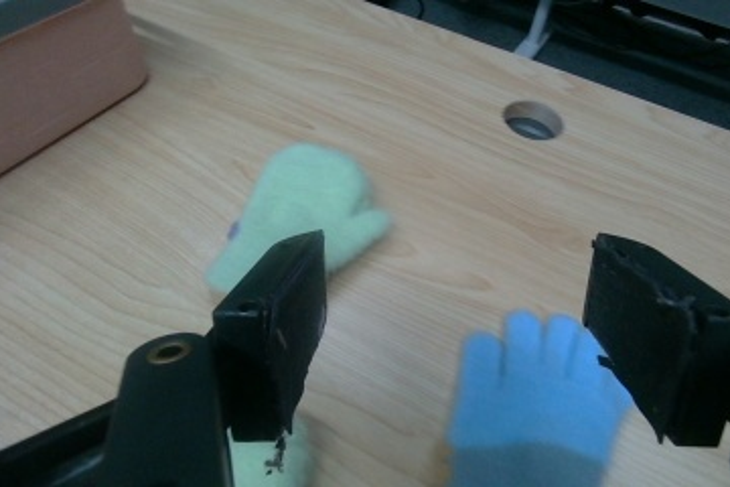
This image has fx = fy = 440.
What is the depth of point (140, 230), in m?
0.260
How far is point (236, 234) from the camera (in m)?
0.248
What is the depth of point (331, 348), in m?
0.228
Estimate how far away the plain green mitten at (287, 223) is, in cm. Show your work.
Actual size ≈ 10.6 cm
Edge pixels: (207, 277), (364, 173)
Size in pixels = √((364 - 207)² + (277 - 173)²) = 188 px
Depth = focal length · actual size / size in pixels = 440 · 10.6 / 188 = 24.8 cm
